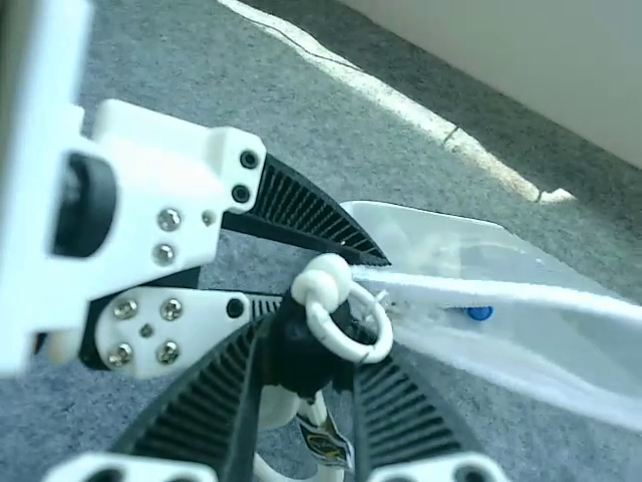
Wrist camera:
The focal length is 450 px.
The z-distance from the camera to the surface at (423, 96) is 46.6 cm.
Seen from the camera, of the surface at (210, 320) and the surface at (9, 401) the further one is the surface at (9, 401).
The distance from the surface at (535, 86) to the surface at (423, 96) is 11.8 cm.
